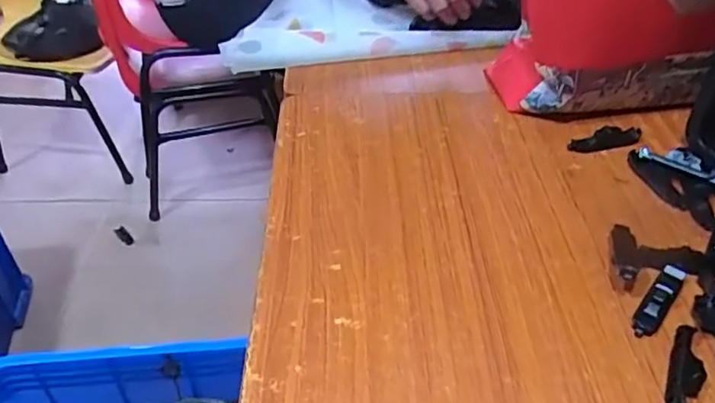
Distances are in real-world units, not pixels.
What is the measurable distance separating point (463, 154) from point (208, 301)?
0.85 meters

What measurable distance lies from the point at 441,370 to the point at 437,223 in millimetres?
146

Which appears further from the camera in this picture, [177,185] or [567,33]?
[177,185]

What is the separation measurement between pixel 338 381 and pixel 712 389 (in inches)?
10.15

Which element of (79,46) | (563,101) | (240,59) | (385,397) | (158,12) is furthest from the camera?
(79,46)

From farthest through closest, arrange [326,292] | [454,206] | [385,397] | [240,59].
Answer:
[240,59]
[454,206]
[326,292]
[385,397]

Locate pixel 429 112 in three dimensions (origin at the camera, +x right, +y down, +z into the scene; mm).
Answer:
(80, -99, 669)

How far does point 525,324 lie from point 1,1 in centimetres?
141.1

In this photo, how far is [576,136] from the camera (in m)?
0.63

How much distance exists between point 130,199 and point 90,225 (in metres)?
0.12

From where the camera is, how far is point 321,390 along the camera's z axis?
41.3 centimetres

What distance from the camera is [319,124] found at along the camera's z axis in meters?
0.65

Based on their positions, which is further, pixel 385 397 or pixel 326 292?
pixel 326 292

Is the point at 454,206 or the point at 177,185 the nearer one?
the point at 454,206

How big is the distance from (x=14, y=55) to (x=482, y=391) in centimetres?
129.9

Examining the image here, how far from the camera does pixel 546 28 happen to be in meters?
0.65

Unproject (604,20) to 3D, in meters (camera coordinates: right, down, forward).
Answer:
(0.261, -0.191, 0.631)

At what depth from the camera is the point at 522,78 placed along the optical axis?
2.196ft

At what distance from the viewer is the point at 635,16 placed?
622mm

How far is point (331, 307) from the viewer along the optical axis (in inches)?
18.34

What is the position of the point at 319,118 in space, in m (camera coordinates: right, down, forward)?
(-0.042, -0.091, 0.657)

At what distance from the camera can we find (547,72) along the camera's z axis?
0.63 m

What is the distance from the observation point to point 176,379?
0.79 meters
